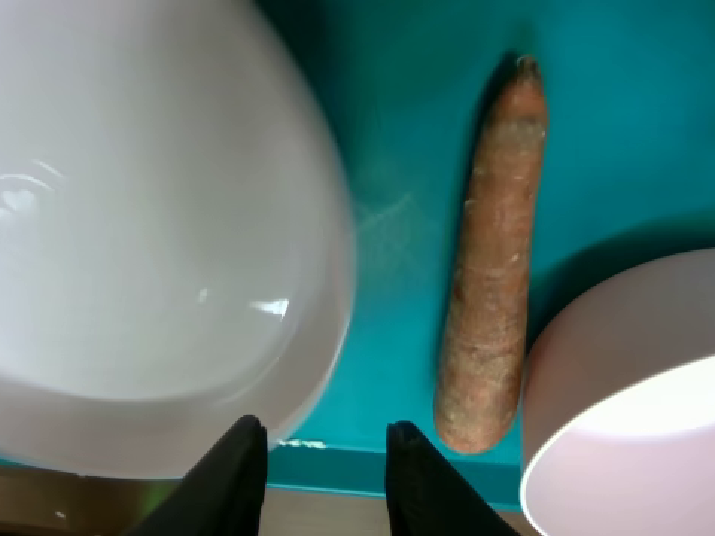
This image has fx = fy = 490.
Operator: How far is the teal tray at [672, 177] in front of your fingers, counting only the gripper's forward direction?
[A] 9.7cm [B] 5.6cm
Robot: B
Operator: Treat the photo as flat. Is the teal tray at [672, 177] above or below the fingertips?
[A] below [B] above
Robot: B
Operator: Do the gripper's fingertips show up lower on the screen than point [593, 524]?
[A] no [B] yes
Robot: A
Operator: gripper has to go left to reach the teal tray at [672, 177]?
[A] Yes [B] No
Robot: B
